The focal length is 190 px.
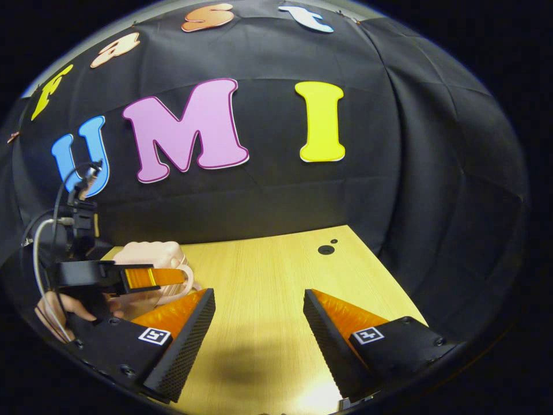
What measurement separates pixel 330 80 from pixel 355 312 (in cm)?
66.2

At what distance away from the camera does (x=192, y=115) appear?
0.417 metres

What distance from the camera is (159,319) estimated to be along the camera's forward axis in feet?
0.252

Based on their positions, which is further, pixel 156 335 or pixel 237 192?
pixel 237 192

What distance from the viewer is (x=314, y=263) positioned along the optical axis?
1.754ft

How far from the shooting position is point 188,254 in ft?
2.017

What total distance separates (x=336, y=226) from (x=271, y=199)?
307 millimetres

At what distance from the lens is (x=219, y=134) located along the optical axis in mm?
464

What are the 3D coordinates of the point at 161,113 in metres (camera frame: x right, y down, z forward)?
(-0.316, -0.312, 0.385)

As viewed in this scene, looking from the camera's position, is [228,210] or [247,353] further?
[228,210]

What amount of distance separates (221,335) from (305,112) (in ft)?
2.300

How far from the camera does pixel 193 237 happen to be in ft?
2.104

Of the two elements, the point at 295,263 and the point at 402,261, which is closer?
the point at 295,263

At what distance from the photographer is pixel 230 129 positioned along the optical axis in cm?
46.5

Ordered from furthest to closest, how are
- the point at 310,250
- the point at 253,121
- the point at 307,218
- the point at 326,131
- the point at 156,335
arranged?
the point at 307,218
the point at 310,250
the point at 326,131
the point at 253,121
the point at 156,335

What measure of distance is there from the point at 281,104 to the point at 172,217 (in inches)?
21.73

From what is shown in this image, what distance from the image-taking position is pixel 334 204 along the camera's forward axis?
2.184 ft

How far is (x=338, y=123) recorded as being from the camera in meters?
0.520

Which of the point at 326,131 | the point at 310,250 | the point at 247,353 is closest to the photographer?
the point at 247,353

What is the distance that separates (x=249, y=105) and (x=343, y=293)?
2.045 feet

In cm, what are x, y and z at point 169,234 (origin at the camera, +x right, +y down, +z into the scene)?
(-40.7, 11.8, 61.6)

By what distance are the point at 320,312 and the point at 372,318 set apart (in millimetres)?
37

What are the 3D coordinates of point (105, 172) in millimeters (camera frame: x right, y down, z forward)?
(-564, -142, 407)
